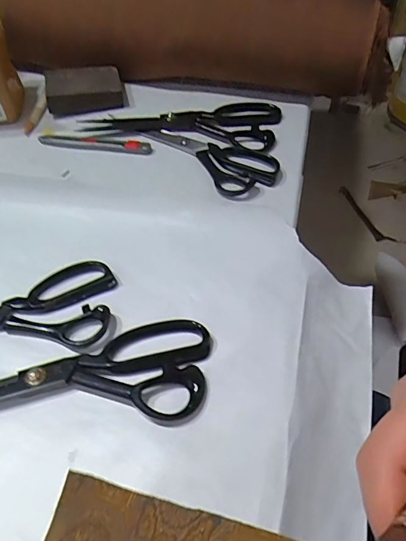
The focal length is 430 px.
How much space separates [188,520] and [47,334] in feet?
0.773

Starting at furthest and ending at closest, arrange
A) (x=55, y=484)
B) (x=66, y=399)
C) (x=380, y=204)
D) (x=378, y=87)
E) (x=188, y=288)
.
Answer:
1. (x=380, y=204)
2. (x=378, y=87)
3. (x=188, y=288)
4. (x=66, y=399)
5. (x=55, y=484)

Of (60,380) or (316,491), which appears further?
(60,380)

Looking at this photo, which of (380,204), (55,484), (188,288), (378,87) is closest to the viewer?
(55,484)

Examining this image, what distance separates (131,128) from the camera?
549 mm

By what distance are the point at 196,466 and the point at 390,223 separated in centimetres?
135.2

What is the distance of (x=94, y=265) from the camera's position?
0.401 metres

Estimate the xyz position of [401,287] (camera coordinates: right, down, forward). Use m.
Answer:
(0.518, 0.044, 1.131)

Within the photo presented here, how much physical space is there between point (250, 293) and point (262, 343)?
0.172 feet

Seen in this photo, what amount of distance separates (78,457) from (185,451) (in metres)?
0.075

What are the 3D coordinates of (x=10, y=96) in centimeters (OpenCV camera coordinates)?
(-24.7, -22.3, 55.6)

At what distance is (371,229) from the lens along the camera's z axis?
54.00 inches

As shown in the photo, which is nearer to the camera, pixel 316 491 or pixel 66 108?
pixel 316 491

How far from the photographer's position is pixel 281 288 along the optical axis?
397 mm

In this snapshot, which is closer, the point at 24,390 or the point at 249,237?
the point at 24,390

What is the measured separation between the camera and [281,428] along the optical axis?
0.319 m

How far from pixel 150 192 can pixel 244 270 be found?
5.28 inches

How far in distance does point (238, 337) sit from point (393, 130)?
63.92 inches

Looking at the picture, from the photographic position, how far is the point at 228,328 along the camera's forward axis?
14.48 inches

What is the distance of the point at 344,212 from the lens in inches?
54.80

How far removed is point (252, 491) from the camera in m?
0.292

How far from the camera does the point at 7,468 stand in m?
0.305

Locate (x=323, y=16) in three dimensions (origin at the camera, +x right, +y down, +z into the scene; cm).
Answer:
(14.9, -31.4, 53.6)
